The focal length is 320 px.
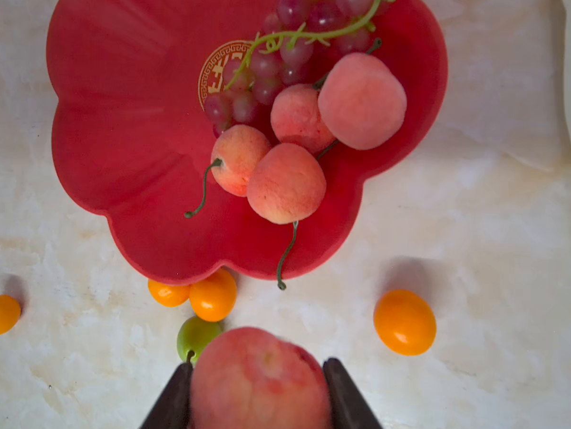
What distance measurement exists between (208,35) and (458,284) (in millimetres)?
230

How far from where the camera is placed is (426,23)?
15.0 centimetres

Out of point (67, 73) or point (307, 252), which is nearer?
point (307, 252)

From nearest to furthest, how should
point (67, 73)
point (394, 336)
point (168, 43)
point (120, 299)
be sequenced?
1. point (394, 336)
2. point (67, 73)
3. point (168, 43)
4. point (120, 299)

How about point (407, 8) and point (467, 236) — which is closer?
point (407, 8)

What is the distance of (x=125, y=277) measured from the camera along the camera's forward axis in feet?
0.846

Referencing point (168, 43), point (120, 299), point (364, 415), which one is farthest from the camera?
point (120, 299)

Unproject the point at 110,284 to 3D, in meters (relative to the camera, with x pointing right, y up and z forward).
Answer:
(-0.149, -0.055, 0.262)

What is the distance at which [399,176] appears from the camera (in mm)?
204

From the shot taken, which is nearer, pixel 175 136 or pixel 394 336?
pixel 394 336

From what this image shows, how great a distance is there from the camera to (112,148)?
0.223 meters

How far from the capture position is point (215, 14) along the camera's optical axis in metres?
0.228

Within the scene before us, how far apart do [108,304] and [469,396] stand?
26.5 cm

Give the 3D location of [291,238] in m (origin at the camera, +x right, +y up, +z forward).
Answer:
(0.003, -0.012, 0.184)

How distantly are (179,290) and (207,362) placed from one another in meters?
0.142

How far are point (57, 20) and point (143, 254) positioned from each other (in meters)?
0.167

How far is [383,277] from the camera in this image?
0.209 meters

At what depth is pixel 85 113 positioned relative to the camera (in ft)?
0.706

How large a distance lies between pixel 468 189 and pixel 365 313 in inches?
3.67

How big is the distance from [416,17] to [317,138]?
70 millimetres

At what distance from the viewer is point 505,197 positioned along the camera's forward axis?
0.628 feet

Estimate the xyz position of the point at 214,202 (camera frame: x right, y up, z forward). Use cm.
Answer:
(-5.1, 0.8, 22.0)

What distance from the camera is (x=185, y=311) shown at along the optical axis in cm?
24.5
